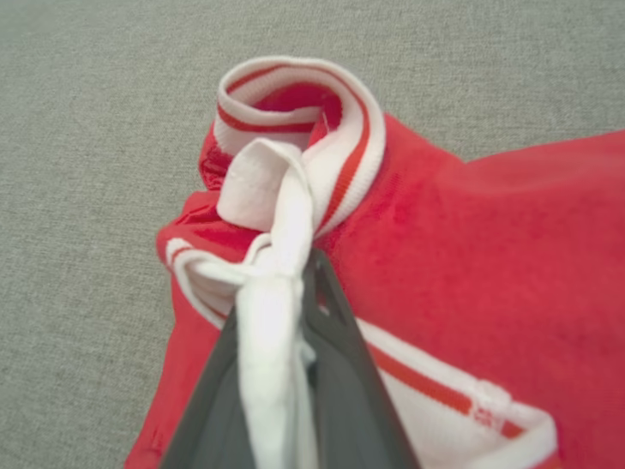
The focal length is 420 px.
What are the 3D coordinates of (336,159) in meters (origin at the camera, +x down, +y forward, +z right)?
(-0.020, 0.112, 0.006)

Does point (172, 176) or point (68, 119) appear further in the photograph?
point (68, 119)

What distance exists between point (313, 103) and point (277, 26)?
5.75 inches

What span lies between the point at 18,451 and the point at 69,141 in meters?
0.15

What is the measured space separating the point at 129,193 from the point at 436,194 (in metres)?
0.14

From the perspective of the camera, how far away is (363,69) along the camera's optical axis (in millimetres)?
199

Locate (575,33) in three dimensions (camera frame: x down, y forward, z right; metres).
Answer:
(-0.087, 0.188, 0.113)

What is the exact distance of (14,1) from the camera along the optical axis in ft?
1.22

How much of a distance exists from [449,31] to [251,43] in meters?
0.10

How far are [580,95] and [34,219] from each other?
24.5 centimetres

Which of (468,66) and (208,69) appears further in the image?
(208,69)

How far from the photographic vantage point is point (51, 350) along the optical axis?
0.16 metres

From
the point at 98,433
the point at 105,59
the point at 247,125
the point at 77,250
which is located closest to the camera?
the point at 247,125

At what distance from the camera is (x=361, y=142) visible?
0.11 m

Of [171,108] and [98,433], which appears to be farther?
[171,108]

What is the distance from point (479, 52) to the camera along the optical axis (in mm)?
191

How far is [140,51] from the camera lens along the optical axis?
251 mm

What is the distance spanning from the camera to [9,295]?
175 millimetres

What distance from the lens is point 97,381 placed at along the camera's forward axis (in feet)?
0.48

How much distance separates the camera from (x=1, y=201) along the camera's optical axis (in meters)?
0.21

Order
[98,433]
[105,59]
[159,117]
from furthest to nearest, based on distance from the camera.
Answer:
[105,59] > [159,117] > [98,433]

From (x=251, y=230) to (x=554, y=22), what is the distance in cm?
17.6

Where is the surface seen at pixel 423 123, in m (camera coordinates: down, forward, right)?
(-0.045, 0.175, 0.045)
